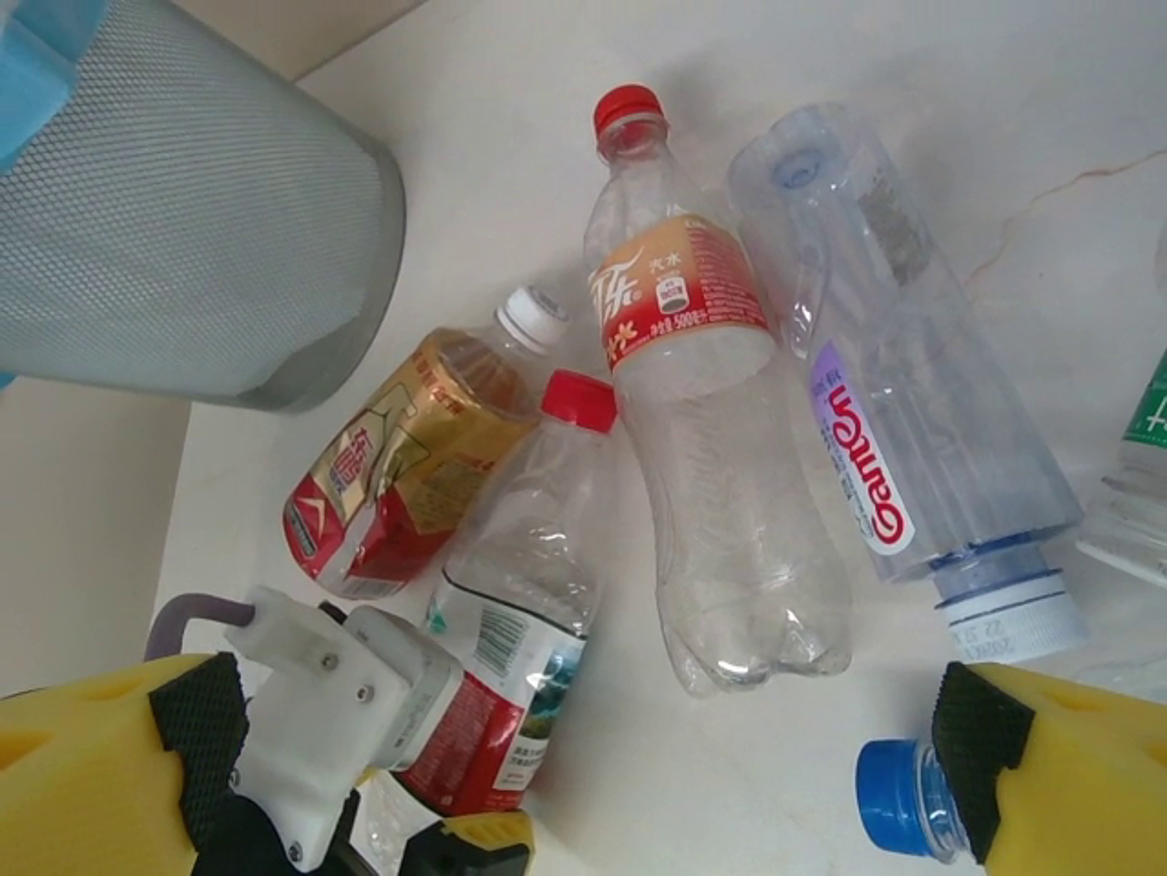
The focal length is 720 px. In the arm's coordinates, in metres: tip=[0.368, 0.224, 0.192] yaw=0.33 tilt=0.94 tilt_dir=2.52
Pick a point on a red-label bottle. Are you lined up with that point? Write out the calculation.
Red-label bottle: pixel (520, 584)
Spot straight below the gripper: (932, 655)
Offset right in the image: about -0.154 m
Offset up in the image: about 0.025 m
Image right, in the arm's axes = (cos(yaw), sin(yaw)) = (cos(0.33), sin(0.33)) = (0.946, 0.324)
Image up, in the arm's axes = (-sin(yaw), cos(yaw)) = (-0.324, 0.946)
Move = offset right * image right + offset up * image up = -0.154 * (0.946, 0.324) + 0.025 * (-0.324, 0.946) = (-0.154, -0.026) m
New position = tip + move = (0.368, 0.224) + (-0.154, -0.026) = (0.214, 0.198) m
Length of the move = sqrt((-0.154)^2 + (-0.026)^2) = 0.156 m
Lined up (within 0.02 m)? 0.156 >= 0.02, so no
